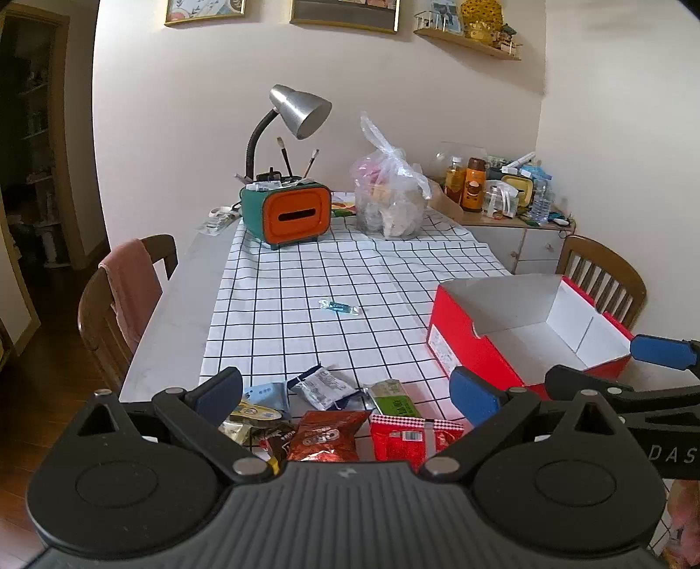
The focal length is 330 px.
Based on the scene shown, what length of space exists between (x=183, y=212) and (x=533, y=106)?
5.101 feet

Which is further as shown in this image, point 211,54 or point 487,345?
point 211,54

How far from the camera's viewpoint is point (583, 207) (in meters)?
1.033

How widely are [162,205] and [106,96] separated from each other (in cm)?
50.1

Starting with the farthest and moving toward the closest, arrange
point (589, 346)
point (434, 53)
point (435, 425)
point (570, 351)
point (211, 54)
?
point (434, 53), point (211, 54), point (570, 351), point (589, 346), point (435, 425)

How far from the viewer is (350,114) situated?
1.045 meters

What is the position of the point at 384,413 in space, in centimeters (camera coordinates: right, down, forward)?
(4.3, 14.0, 36.0)

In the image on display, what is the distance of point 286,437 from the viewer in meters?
0.316

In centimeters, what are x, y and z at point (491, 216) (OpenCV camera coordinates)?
(50.6, -26.6, 104.9)

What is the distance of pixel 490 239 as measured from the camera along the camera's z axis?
103.2cm

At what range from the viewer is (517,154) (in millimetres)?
1238

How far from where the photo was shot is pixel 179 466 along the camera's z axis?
54 millimetres

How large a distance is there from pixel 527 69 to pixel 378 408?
1.514m

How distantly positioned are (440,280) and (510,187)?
0.669 metres

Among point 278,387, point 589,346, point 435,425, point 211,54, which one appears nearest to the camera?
point 435,425

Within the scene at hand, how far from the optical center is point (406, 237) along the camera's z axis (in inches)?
34.47

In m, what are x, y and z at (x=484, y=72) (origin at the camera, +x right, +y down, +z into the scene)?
(0.564, -0.900, 1.028)

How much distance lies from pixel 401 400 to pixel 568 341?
0.364m

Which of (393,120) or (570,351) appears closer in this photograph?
(570,351)

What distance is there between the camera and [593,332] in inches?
17.14

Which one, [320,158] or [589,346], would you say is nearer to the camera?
[589,346]

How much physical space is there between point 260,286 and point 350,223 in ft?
1.360

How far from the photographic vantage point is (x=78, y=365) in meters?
1.304
